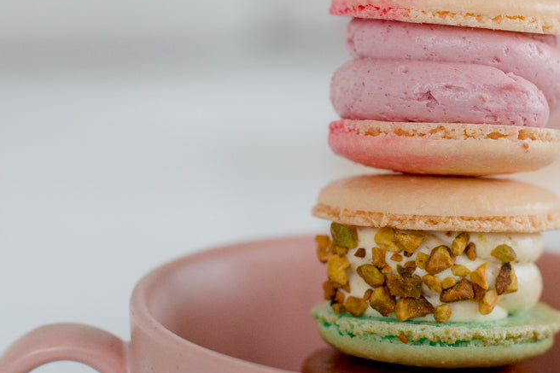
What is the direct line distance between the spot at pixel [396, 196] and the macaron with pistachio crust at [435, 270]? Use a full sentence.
The distance from the spot at pixel [396, 196] to the macaron with pistachio crust at [435, 270] is 1.8 centimeters.
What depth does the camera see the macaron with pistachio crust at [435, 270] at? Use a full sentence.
Along the camera's viewing axis, the macaron with pistachio crust at [435, 270] is 35.1 centimeters out.
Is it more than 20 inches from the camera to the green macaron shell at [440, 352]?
no
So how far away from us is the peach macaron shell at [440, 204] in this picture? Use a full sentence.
The peach macaron shell at [440, 204] appears at a camera distance of 34.7 centimeters.
